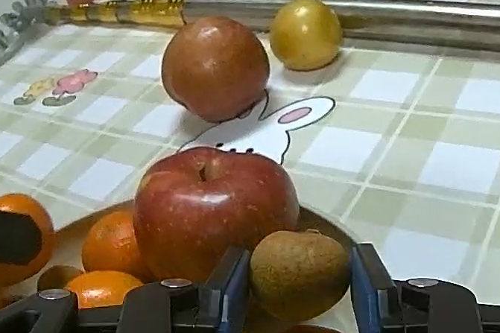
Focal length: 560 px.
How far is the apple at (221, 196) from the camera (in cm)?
20.3
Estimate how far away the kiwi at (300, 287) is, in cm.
13.7
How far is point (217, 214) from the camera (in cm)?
18.2
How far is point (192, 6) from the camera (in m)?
0.459
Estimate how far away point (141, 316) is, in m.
0.085
